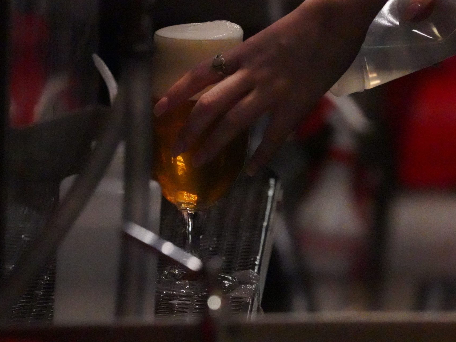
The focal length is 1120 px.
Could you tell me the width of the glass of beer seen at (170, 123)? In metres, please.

0.077 metres.

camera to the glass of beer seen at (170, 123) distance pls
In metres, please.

0.878 metres.

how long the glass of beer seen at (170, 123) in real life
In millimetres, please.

185 millimetres.

